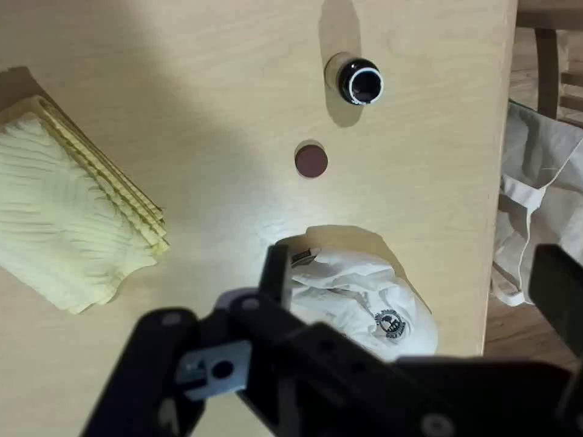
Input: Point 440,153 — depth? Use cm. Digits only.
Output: 58
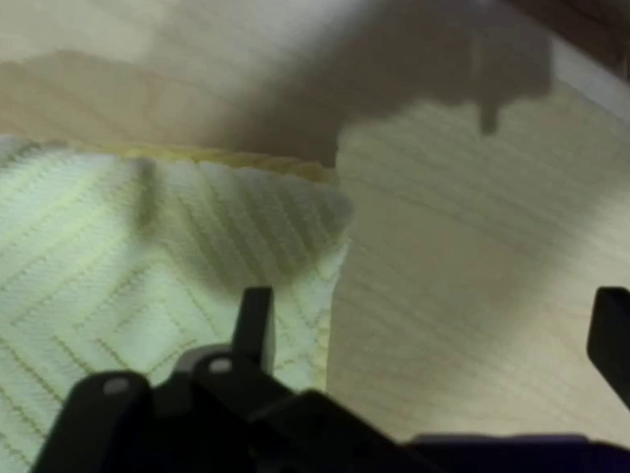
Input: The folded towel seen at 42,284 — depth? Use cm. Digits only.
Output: 18
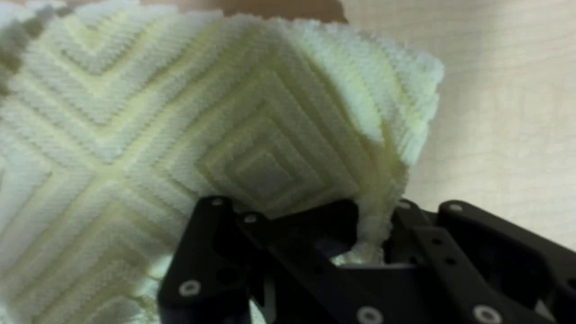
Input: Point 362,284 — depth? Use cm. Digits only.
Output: 9
